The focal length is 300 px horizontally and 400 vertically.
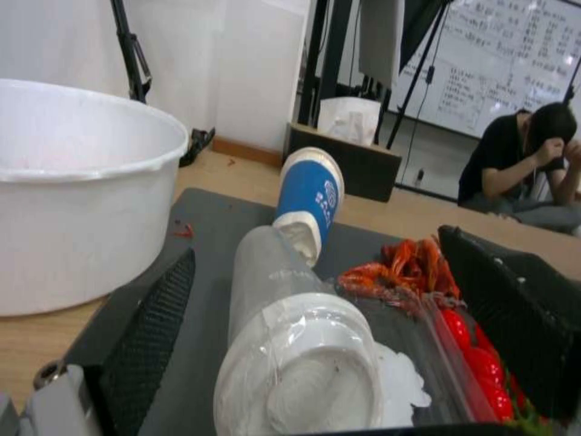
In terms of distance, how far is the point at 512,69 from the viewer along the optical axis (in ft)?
7.93

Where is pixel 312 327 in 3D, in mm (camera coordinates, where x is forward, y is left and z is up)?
(142, -11, -38)

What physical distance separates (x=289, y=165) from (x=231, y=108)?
0.27m

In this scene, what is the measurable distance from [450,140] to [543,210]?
1316 millimetres

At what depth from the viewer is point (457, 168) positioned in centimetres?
288.0

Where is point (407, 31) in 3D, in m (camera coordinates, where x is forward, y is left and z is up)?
(1.144, -0.463, 0.559)

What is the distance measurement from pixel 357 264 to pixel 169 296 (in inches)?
13.09

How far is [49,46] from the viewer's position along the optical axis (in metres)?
0.60

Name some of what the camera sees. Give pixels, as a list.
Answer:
- clear plastic cup [284, 340]

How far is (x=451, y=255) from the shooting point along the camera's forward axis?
0.11m

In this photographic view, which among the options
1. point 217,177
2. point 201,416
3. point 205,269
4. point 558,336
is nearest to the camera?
point 558,336

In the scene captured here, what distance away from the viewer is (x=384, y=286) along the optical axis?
344 mm

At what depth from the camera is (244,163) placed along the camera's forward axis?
0.63m

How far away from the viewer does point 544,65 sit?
2.41 metres

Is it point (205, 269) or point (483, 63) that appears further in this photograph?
point (483, 63)

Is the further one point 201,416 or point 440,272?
point 440,272

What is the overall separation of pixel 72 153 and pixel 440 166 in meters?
3.09

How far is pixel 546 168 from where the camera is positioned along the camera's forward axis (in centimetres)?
157.4
